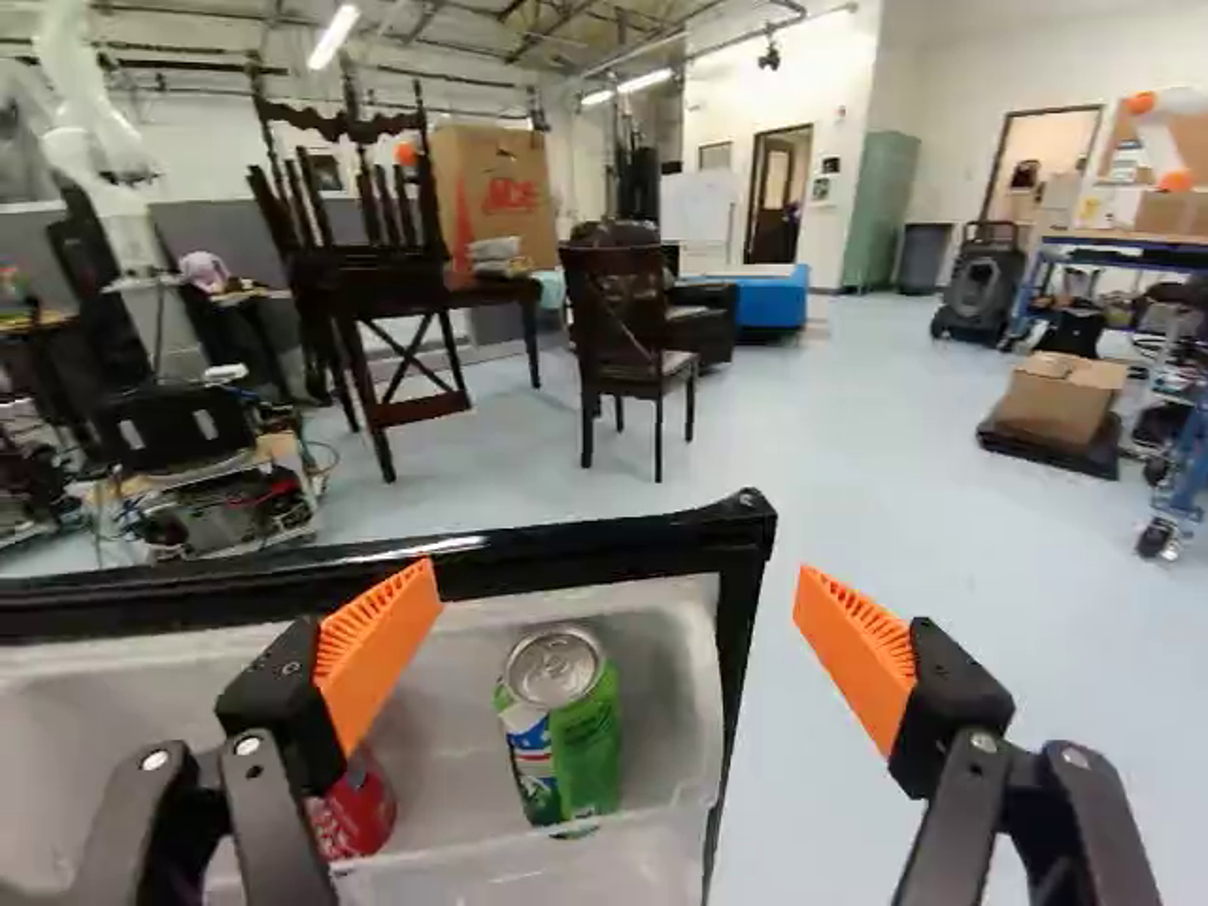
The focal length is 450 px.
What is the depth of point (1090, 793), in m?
0.09
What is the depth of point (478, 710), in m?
0.29
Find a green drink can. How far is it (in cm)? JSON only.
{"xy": [555, 689], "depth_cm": 22.6}
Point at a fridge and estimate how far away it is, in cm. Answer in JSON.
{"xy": [119, 659], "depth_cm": 22.2}
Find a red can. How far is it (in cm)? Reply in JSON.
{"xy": [353, 816], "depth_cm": 23.9}
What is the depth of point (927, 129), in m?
5.62
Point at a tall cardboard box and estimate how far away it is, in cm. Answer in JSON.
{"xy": [493, 174], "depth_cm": 211.6}
